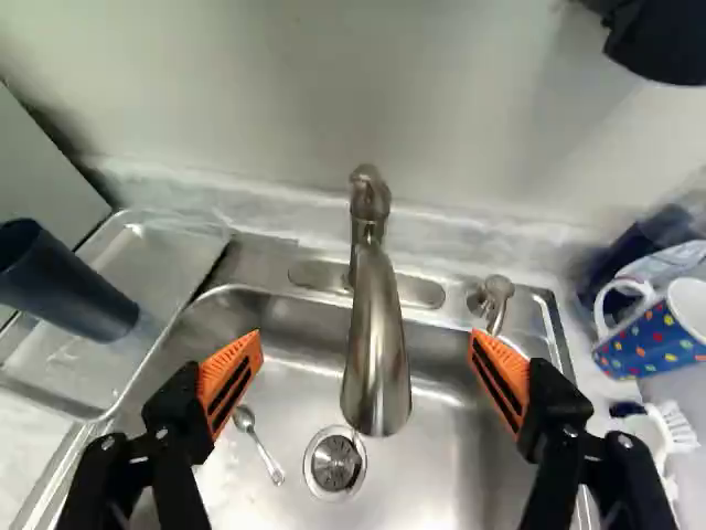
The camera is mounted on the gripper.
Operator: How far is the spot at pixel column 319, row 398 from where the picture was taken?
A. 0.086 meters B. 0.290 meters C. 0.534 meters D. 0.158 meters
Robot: C.
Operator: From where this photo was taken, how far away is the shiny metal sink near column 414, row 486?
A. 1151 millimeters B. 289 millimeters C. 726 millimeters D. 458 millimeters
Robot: D.
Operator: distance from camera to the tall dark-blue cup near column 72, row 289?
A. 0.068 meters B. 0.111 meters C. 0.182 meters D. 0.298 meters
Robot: D.
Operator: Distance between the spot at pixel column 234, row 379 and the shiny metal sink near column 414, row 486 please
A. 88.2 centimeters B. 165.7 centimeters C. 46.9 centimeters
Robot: C.
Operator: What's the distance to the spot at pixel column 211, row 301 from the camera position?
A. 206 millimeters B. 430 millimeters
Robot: B.
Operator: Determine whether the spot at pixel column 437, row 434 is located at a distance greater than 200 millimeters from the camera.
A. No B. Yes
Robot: B.
